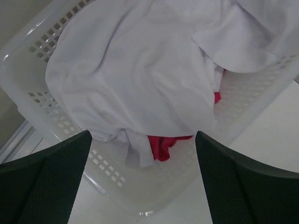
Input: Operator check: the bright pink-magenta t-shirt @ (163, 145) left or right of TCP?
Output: Right.
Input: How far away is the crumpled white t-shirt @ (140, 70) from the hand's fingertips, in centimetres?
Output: 11.2 centimetres.
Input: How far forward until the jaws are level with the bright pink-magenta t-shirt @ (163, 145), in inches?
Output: 1.9 inches.
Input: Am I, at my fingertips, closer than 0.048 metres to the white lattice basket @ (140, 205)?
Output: No.
